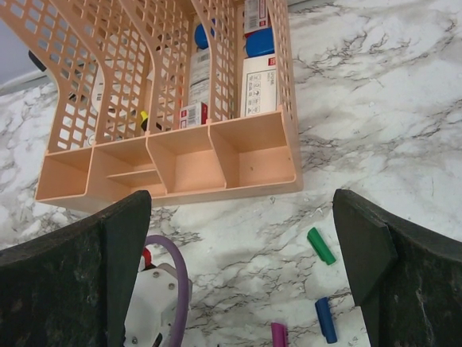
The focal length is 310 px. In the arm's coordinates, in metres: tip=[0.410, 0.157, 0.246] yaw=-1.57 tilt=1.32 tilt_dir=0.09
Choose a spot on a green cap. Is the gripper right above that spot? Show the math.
Green cap: at (322, 245)
Where the gripper would land: (315, 252)
Error right in the image ≈ 0.008 m
Error up in the image ≈ 0.006 m
Image right, in the arm's axes = (cos(yaw), sin(yaw)) = (cos(-1.57), sin(-1.57)) = (0.001, -1.000)
Image up, in the arm's axes = (-sin(yaw), cos(yaw)) = (1.000, 0.001)
Move = error right × image right + error up × image up = 0.008 × (0.001, -1.000) + 0.006 × (1.000, 0.001) = (0.006, -0.008) m
Goal = tip + move = (0.410, 0.157) + (0.006, -0.008) = (0.416, 0.149) m
Distance to move = √(0.006² + (-0.008)²) = 0.010 m
Lined up (within 0.02 m)? 0.010 < 0.02, so yes
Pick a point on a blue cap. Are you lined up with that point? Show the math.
Blue cap: at (325, 318)
Where the gripper would land: (315, 252)
Error right in the image ≈ 0.004 m
Error up in the image ≈ -0.065 m
Image right, in the arm's axes = (cos(yaw), sin(yaw)) = (cos(-1.57), sin(-1.57)) = (0.001, -1.000)
Image up, in the arm's axes = (-sin(yaw), cos(yaw)) = (1.000, 0.001)
Move = error right × image right + error up × image up = 0.004 × (0.001, -1.000) + (-0.065) × (1.000, 0.001) = (-0.065, -0.004) m
Goal = tip + move = (0.410, 0.157) + (-0.065, -0.004) = (0.345, 0.153) m
Distance to move = √((-0.065)² + (-0.004)²) = 0.065 m
Lined up (within 0.02 m)? 0.065 ≥ 0.02, so no
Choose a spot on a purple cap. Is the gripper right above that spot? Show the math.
Purple cap: at (278, 335)
Where the gripper would land: (315, 252)
Error right in the image ≈ -0.046 m
Error up in the image ≈ -0.081 m
Image right, in the arm's axes = (cos(yaw), sin(yaw)) = (cos(-1.57), sin(-1.57)) = (0.001, -1.000)
Image up, in the arm's axes = (-sin(yaw), cos(yaw)) = (1.000, 0.001)
Move = error right × image right + error up × image up = -0.046 × (0.001, -1.000) + (-0.081) × (1.000, 0.001) = (-0.081, 0.046) m
Goal = tip + move = (0.410, 0.157) + (-0.081, 0.046) = (0.329, 0.203) m
Distance to move = √((-0.081)² + 0.046²) = 0.093 m
Lined up (within 0.02 m)? 0.093 ≥ 0.02, so no
